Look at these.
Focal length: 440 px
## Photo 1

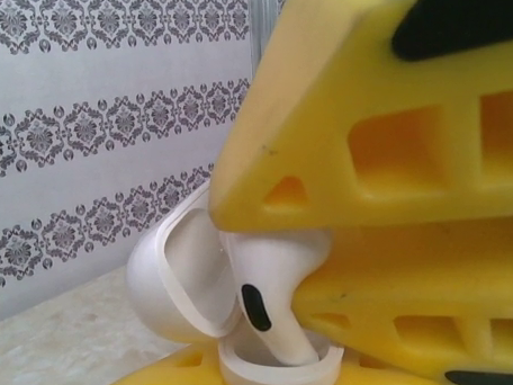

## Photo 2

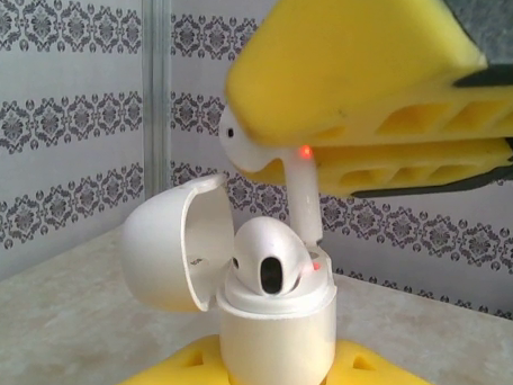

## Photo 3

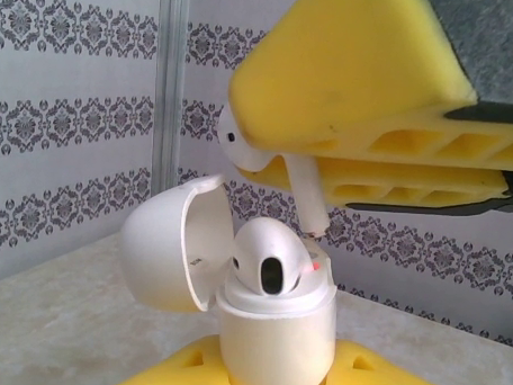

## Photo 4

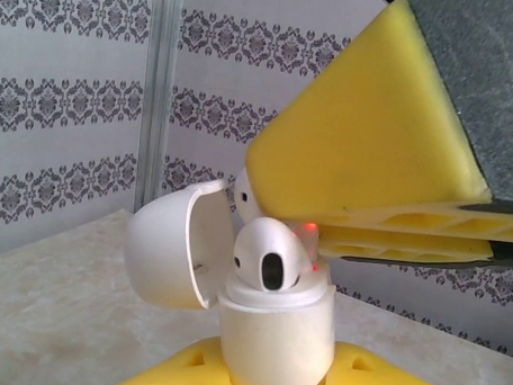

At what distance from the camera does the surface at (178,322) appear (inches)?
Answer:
roughly 21.5 in
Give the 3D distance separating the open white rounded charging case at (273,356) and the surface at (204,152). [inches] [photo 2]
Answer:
roughly 30.9 in
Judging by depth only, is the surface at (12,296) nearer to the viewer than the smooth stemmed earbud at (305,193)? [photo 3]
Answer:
no
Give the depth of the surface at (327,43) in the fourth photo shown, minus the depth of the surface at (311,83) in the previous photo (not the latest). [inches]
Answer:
24.3 in
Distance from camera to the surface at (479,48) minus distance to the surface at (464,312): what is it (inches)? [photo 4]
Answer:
roughly -24.1 in
